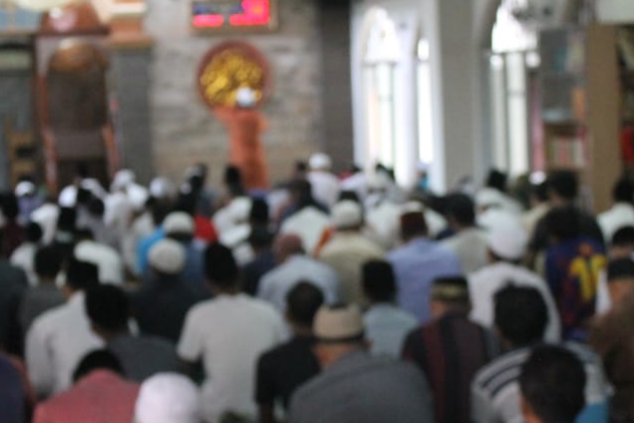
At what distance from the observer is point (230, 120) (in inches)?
665

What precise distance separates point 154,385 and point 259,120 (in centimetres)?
1335

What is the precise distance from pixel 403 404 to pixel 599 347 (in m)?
1.31

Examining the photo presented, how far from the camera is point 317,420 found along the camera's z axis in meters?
4.73

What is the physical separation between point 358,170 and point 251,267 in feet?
20.0

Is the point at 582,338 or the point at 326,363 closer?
the point at 326,363

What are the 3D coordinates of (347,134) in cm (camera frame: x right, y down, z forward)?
(39, -99, 1905)

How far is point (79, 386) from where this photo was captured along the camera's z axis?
4.55 metres

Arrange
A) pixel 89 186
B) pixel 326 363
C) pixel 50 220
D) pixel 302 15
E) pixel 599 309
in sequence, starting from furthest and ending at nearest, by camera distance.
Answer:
pixel 302 15 > pixel 89 186 > pixel 50 220 > pixel 599 309 > pixel 326 363

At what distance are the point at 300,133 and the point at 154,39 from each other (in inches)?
88.1

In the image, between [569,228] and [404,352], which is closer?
[404,352]

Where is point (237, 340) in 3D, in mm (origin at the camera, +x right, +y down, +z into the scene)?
(-334, 544, 6259)

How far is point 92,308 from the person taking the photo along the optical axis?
218 inches

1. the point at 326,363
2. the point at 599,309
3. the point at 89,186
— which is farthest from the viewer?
the point at 89,186

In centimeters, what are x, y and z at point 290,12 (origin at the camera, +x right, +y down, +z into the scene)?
(-34, -252, 1888)

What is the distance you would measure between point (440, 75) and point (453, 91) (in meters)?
0.20

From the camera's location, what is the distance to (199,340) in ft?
20.5

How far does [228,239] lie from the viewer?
923 centimetres

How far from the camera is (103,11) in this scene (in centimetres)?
1815

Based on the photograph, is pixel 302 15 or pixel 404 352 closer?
pixel 404 352

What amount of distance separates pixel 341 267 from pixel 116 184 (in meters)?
6.96

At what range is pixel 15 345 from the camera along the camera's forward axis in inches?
290

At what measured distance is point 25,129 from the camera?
20272 mm
